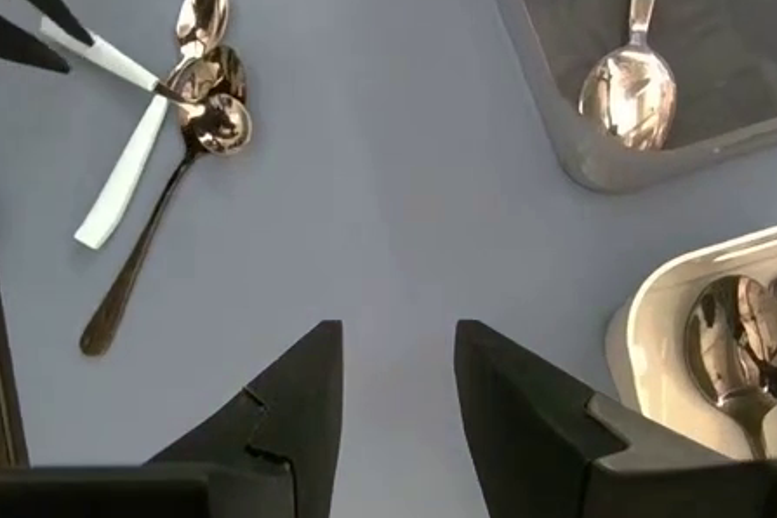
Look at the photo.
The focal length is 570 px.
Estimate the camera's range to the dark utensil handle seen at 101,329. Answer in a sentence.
From the viewpoint of this photo, the dark utensil handle seen at 101,329 is 29.5 cm away.
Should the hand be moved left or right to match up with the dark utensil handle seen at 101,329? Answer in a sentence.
Relative to the end effector, the dark utensil handle seen at 101,329 falls on the left.
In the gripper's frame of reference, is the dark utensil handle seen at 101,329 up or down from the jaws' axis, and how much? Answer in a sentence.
The gripper's vertical error to the dark utensil handle seen at 101,329, expressed in its own frame, is 8.2 cm down.
